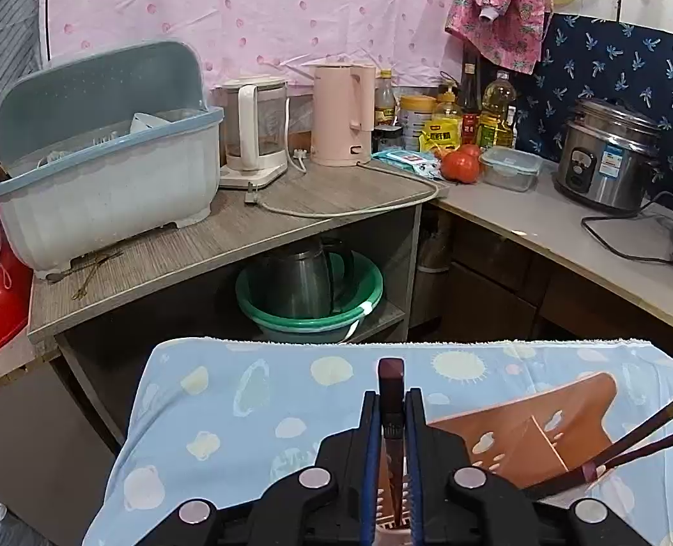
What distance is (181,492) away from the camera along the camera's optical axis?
30.0cm

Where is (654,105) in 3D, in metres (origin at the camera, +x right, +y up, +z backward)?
(0.858, 0.498, -0.755)

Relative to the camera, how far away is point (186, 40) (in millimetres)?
663

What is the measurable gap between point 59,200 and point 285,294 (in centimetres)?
52.0

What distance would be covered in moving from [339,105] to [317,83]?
79 millimetres

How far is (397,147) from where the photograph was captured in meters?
1.017

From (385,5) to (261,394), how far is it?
1.051 meters

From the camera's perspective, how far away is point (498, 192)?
0.860m

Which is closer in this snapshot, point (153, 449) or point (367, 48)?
point (153, 449)

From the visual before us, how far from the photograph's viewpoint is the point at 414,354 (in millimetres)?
449

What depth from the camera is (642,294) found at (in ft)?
1.646

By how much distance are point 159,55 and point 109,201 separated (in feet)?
0.952

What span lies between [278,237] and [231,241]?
0.073m

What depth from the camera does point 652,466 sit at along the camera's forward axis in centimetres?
26.7

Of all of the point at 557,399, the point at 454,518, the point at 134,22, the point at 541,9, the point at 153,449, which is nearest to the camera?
the point at 454,518

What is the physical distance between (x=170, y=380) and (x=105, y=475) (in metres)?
0.445

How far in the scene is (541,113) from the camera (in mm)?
1115

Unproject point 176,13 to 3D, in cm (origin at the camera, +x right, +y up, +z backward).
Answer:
(-34.3, 52.6, -62.4)

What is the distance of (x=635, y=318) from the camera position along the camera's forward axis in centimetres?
55.1

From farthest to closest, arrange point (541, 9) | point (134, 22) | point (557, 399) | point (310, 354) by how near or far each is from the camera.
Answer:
point (541, 9) > point (134, 22) > point (310, 354) > point (557, 399)

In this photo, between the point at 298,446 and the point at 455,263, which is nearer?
the point at 298,446

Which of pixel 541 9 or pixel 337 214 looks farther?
pixel 541 9

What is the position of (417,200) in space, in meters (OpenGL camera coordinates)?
(0.156, 0.144, -0.756)
